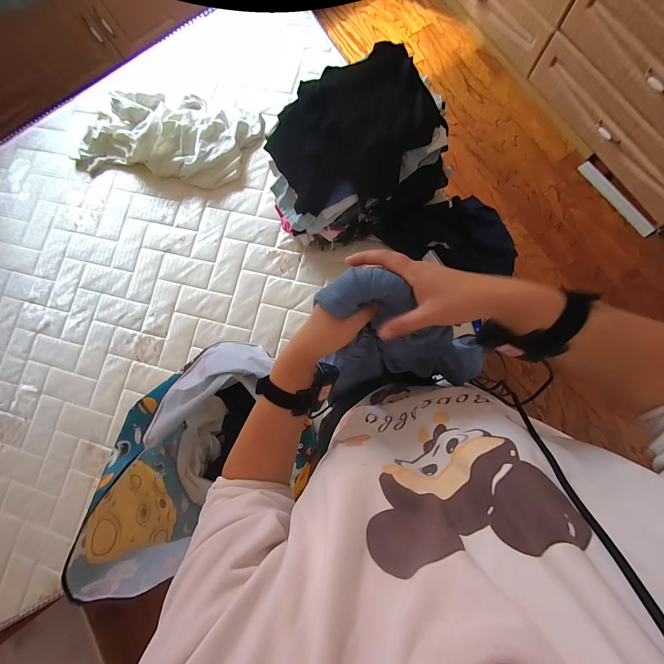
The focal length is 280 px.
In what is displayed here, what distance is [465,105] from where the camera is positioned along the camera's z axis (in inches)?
59.60

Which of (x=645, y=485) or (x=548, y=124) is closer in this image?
(x=645, y=485)

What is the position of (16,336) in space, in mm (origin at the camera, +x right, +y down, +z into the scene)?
(-1175, 16, 1060)

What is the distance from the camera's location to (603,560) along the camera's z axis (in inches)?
6.63

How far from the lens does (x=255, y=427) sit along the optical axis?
355 millimetres

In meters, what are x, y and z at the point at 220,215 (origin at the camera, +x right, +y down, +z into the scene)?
(-0.415, -0.436, 1.064)

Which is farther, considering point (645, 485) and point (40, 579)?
point (40, 579)

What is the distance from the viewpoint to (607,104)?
124.1 cm

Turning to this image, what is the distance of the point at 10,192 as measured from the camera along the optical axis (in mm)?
1123

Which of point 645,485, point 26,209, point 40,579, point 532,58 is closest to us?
point 645,485

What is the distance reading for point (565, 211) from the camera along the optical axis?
144.1 centimetres

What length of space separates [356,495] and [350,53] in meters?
2.159

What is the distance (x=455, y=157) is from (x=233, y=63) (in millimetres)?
1134

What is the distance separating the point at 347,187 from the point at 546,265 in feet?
3.970

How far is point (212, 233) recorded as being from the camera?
1.062 meters

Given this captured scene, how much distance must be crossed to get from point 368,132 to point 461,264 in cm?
47.5

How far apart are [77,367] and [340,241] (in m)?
1.061

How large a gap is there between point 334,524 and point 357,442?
0.404 ft

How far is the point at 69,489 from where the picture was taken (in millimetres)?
988

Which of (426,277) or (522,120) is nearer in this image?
(426,277)

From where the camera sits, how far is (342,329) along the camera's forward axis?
0.332 meters

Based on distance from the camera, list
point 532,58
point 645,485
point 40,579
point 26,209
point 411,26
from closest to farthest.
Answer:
point 645,485 < point 40,579 < point 26,209 < point 532,58 < point 411,26

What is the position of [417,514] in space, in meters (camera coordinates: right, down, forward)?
(0.073, 0.156, 0.243)
